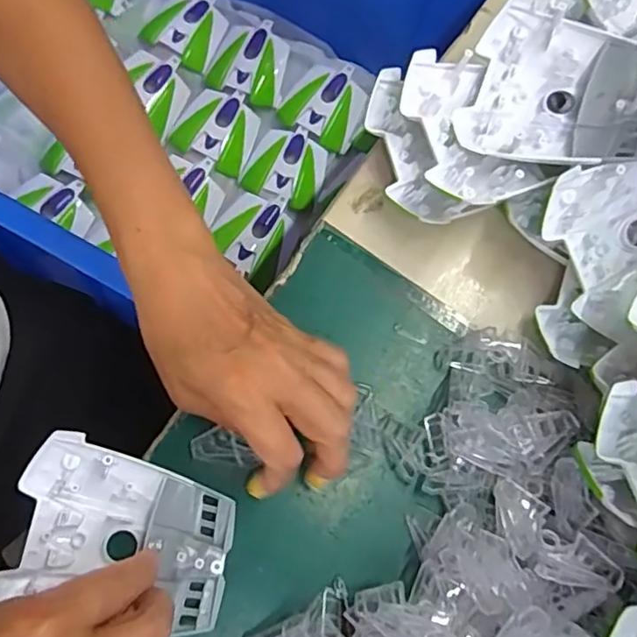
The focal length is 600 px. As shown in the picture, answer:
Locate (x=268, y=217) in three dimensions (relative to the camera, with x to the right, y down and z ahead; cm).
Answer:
(-5.8, -11.5, 67.9)

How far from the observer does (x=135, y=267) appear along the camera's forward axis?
0.984 ft

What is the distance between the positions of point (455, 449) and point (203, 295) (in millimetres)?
162

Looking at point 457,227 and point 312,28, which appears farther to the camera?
point 312,28

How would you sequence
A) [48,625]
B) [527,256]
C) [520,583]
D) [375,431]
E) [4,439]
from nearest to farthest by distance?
[48,625]
[520,583]
[375,431]
[527,256]
[4,439]

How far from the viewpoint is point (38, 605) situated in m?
0.228

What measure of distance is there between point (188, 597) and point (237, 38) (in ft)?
2.110

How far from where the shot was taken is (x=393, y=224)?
388mm

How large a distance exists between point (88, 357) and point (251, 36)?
43.3 cm

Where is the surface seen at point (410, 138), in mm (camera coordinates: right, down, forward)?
(57, -113, 380)

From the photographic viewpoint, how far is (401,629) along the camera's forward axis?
0.962 feet

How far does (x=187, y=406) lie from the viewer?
1.014 feet

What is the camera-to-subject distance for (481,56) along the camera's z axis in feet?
1.230

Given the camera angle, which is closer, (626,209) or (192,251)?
(192,251)

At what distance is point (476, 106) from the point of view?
0.367 meters

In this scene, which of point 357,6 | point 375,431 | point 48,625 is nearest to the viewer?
point 48,625

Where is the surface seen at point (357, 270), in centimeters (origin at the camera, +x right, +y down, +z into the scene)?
(2.4, -3.0, 37.7)

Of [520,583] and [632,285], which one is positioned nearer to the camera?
[520,583]

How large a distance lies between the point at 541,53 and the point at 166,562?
1.203 feet

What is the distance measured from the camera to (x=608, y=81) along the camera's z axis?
354 mm

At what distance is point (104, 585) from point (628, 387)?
10.37 inches

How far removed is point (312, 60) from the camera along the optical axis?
0.741 metres

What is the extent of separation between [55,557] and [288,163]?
51.9cm
